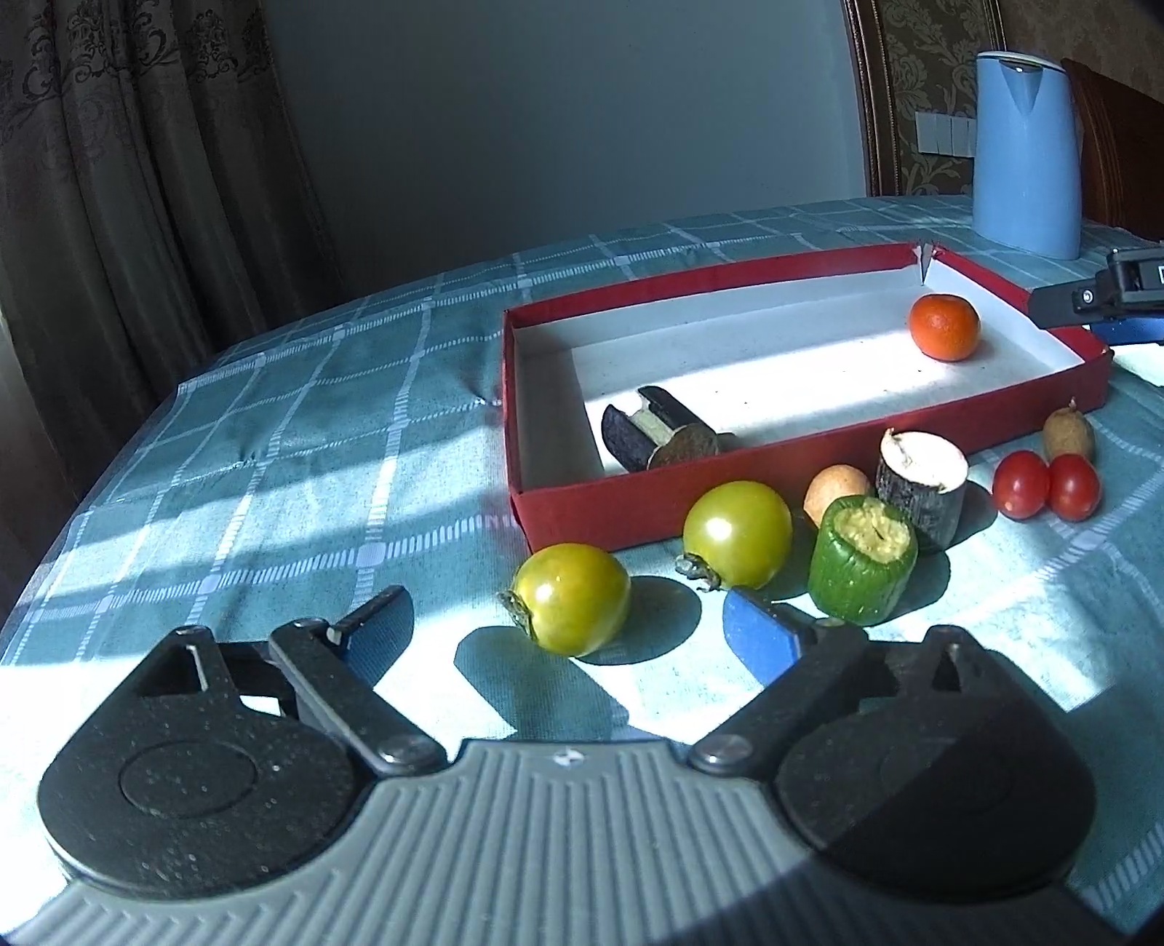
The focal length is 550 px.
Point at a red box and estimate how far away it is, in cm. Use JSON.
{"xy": [814, 320], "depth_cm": 30.9}
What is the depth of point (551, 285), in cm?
45.1
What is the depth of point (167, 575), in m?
0.223
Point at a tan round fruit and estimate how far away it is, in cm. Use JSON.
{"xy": [838, 481], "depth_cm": 16.5}
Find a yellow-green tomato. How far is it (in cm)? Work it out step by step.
Pixel: (567, 596)
Endpoints: (531, 555), (612, 637)
Apparent size = sqrt((612 - 531)^2 + (637 - 555)^2) = 115 px
Real size ≈ 3.3 cm
Depth = focal length * real size / apparent size = 550 * 3.3 / 115 = 15.8 cm
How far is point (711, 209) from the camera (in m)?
1.039
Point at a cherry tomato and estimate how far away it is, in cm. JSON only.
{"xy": [1020, 487], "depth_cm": 14.7}
